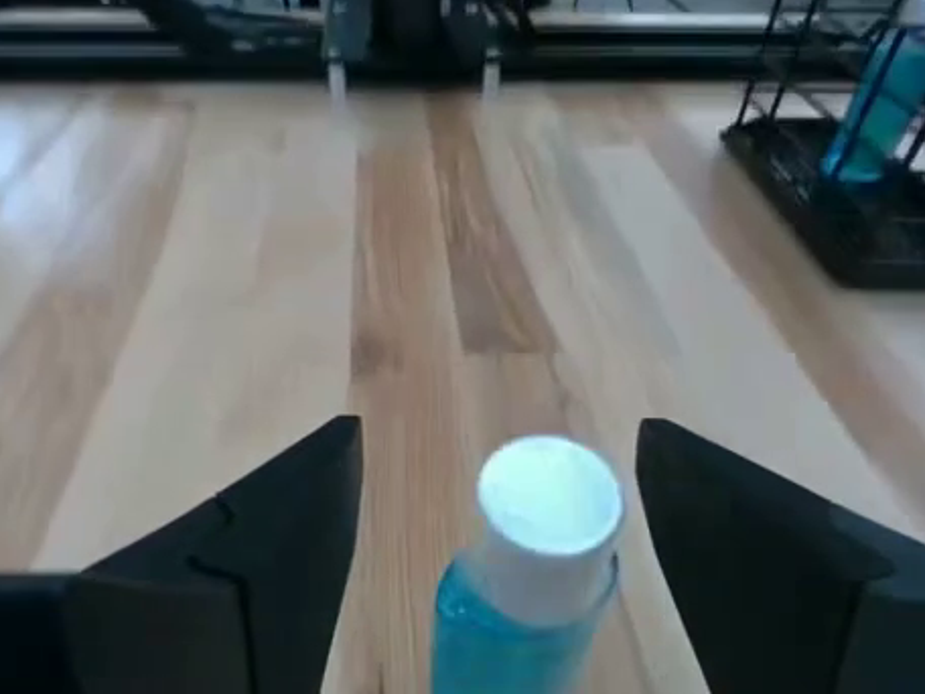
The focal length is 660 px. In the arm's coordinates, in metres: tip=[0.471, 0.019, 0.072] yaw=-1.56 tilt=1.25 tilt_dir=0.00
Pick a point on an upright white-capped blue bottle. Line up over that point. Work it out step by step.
Upright white-capped blue bottle: pixel (530, 552)
Going straight down, the gripper lands at: (502, 440)
Error right in the picture: about 0.002 m
Error up in the picture: about -0.021 m
Picture right, in the arm's axes = (cos(yaw), sin(yaw)) = (cos(-1.56), sin(-1.56)) = (0.011, -1.000)
Picture up, in the arm's axes = (-sin(yaw), cos(yaw)) = (1.000, 0.011)
Move = error right * picture right + error up * picture up = 0.002 * (0.011, -1.000) + (-0.021) * (1.000, 0.011) = (-0.021, -0.002) m
Goal = tip + move = (0.471, 0.019) + (-0.021, -0.002) = (0.450, 0.017) m
Distance to move = sqrt((-0.021)^2 + (-0.002)^2) = 0.021 m
Already lined up (within 0.02 m)? 0.021 >= 0.02, so no
